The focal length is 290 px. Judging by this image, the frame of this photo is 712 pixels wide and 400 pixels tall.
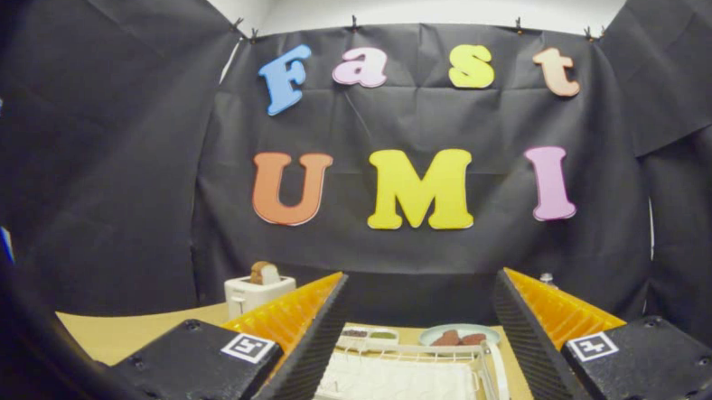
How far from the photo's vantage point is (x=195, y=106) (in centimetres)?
99.4

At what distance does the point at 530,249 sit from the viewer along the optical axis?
0.843m

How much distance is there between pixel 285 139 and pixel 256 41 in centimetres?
69.7

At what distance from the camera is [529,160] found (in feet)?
2.983

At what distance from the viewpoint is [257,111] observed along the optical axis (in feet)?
3.739

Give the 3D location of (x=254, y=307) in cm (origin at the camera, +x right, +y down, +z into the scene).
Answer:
(-24.6, 28.6, 59.9)

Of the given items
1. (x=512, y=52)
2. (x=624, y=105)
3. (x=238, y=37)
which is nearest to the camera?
(x=624, y=105)

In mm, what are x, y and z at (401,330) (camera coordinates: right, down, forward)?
(113, 467, 812)

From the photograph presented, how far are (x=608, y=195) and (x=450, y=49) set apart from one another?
99.5 centimetres

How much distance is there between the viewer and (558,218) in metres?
0.835

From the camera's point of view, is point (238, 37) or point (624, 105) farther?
point (238, 37)

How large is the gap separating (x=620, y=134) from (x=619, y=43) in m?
0.522

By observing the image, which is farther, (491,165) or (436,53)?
(436,53)

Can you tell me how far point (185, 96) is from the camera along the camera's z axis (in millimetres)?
934

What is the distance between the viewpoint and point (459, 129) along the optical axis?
3.287 feet

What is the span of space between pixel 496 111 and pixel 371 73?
549 millimetres

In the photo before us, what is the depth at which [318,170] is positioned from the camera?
1.052 metres
